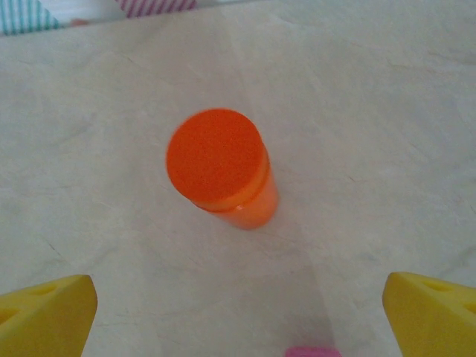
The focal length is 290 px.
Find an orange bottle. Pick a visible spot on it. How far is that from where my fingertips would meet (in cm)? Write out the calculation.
Where the fingertips would meet: at (239, 289), depth ≈ 9.3 cm
Orange bottle: at (219, 166), depth ≈ 14.0 cm
Forward = object depth - fingertip depth = 14.0 - 9.3 = 4.7 cm
Right of the fingertips ≈ -0.9 cm
Down from the fingertips ≈ -4.1 cm
Straight-line distance = √(forward² + right² + down²) = √(4.7² + (-0.9)² + (-4.1)²) = 6.3 cm
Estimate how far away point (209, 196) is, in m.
0.140
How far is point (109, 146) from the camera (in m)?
0.289
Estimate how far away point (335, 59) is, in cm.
26.5
